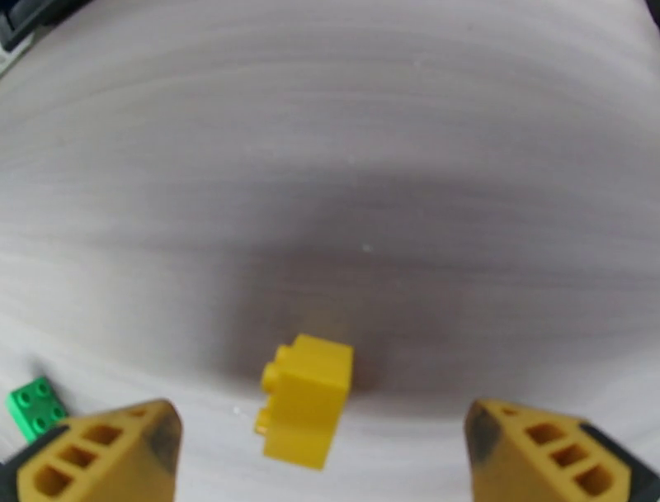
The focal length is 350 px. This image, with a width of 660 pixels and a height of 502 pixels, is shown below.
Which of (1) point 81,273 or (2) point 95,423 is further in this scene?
(1) point 81,273

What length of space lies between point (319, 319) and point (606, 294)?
0.389 feet

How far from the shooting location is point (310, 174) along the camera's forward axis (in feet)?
0.367

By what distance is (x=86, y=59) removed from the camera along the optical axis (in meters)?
0.118

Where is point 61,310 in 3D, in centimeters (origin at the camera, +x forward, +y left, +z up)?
(12.9, 13.2, -2.7)

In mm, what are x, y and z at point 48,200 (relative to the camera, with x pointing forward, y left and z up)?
(125, 139, 27)

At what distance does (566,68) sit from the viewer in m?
0.098

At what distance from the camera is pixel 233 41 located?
110 mm

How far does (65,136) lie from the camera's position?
0.121m

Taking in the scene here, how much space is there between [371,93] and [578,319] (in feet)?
0.382

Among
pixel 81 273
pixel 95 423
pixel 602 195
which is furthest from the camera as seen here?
pixel 81 273

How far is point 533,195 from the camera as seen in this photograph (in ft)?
0.343

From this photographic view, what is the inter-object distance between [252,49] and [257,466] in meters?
0.167

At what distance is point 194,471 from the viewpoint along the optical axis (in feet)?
0.419

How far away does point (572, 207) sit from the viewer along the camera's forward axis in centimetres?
10.3

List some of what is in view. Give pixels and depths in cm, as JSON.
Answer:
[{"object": "single yellow lego", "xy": [307, 398], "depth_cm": 8.6}]

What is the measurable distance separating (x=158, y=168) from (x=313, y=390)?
0.317 ft

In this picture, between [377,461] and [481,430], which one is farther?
[377,461]
